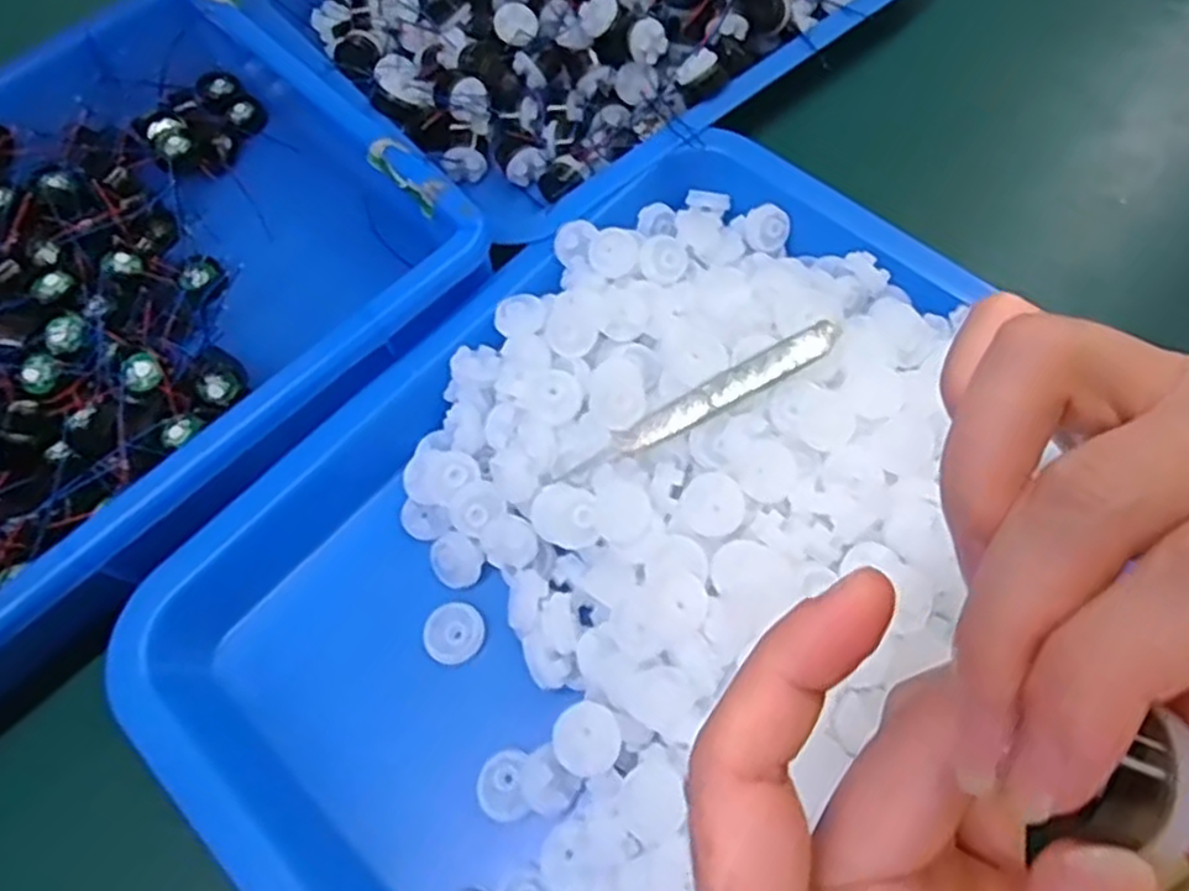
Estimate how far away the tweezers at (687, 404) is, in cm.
30.8
